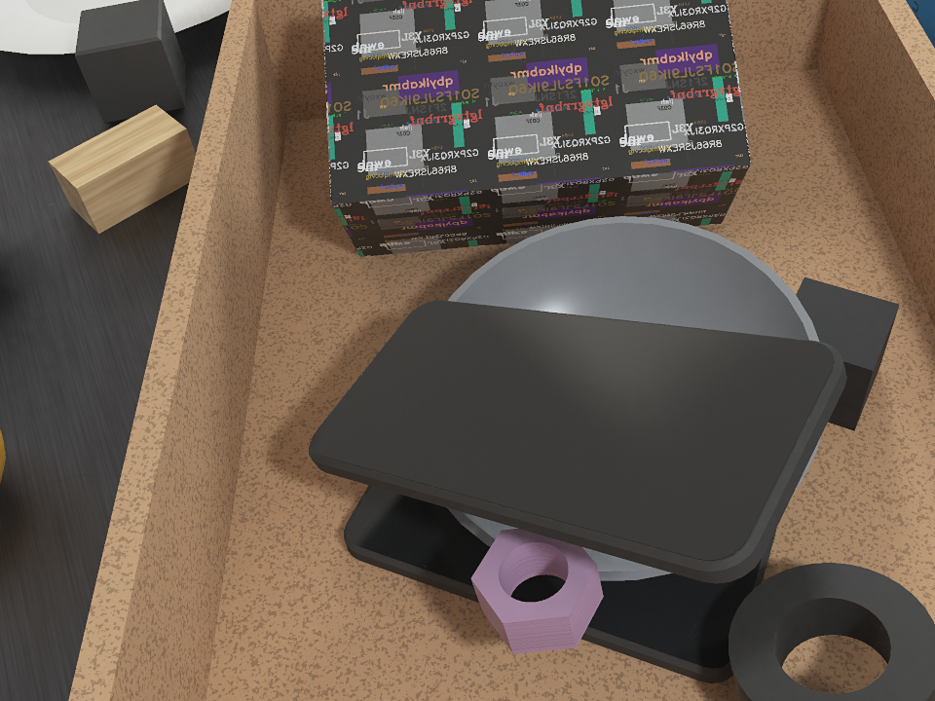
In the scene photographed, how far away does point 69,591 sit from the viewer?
37.3 centimetres

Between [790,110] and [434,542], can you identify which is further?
[790,110]

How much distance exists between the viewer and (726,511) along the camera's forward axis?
0.250m

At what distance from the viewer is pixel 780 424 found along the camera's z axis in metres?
0.262

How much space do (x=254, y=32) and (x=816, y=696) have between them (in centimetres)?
37.6

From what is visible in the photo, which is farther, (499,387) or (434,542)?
(434,542)

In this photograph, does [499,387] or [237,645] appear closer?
[499,387]

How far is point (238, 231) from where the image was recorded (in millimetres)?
427

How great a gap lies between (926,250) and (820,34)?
0.522 feet

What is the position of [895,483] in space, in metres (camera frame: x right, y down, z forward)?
(0.152, 0.047, 0.366)

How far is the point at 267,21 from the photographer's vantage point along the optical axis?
503 millimetres

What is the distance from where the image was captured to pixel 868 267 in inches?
17.19

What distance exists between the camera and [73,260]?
494 mm

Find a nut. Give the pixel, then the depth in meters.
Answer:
(545,616), 0.287 meters

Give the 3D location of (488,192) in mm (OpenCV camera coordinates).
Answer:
(8, -63, 407)

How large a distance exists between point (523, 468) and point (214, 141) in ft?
0.696

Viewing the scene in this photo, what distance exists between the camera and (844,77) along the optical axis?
0.491m

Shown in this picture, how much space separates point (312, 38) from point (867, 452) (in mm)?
324
